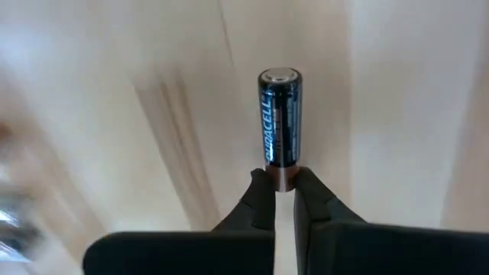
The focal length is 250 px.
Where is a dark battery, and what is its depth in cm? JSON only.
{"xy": [280, 79], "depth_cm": 7.8}
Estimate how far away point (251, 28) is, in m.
0.093
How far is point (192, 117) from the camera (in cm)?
11.2
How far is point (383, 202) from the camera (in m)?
0.125
